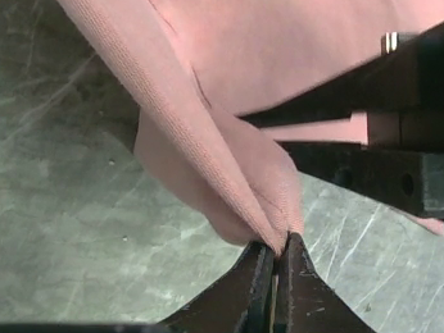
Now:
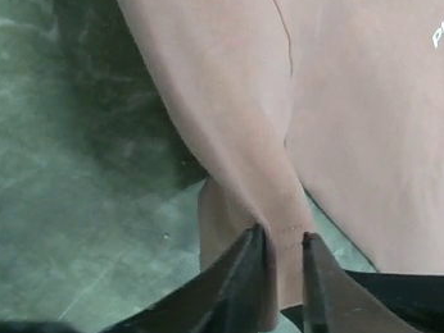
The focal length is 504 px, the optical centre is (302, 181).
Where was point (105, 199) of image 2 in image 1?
[41, 224]
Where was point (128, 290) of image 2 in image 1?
[107, 301]
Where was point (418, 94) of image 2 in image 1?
[350, 8]
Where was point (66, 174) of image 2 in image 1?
out of view
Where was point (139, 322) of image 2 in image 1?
on the gripper
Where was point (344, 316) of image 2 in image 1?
on the gripper
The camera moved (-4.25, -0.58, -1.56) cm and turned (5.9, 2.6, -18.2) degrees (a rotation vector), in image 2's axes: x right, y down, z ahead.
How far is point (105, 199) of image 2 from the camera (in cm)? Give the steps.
Match in image 1: (41, 224)
Lens distortion: small
With the camera's turn undone = (41, 224) rotated by (-5.9, -2.6, 18.2) degrees = (1, 187)
Disparity in x = 1 - 105 = -104 px
Pixels from centre = 1 - 302 = -301 px
Depth = (focal length · move right - pixels from centre · move ahead) / disparity = (504 · (-4.25) - (-301) · (-1.56)) / (-104) = (-2142 - 469.56) / (-104) = -2611.56 / (-104) = 25.1 cm
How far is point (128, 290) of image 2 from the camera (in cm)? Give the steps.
Match in image 1: (107, 301)
Lens distortion: small
With the camera's turn undone = (107, 301) rotated by (-5.9, -2.6, 18.2) degrees = (38, 285)
Disparity in x = 38 - 128 = -90 px
Pixels from centre = 38 - 302 = -264 px
Depth = (focal length · move right - pixels from centre · move ahead) / disparity = (504 · (-4.25) - (-264) · (-1.56)) / (-90) = (-2142 - 411.84) / (-90) = -2553.84 / (-90) = 28.4 cm
